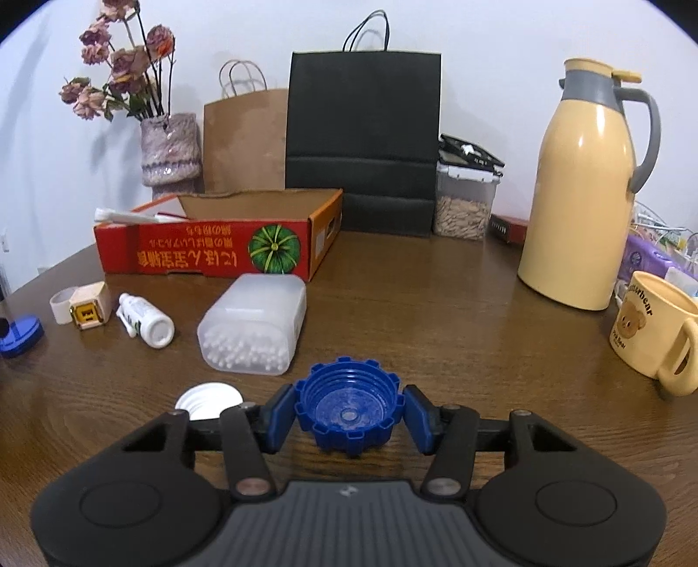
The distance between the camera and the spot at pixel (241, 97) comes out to 496 millimetres.
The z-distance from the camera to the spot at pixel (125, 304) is 248 millimetres.
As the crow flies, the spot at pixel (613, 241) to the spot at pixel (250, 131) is 605 millimetres.
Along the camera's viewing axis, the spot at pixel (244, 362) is 206 millimetres out.
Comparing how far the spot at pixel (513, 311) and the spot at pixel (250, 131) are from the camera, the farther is the spot at pixel (250, 131).
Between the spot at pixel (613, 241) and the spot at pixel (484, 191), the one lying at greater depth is the spot at pixel (484, 191).
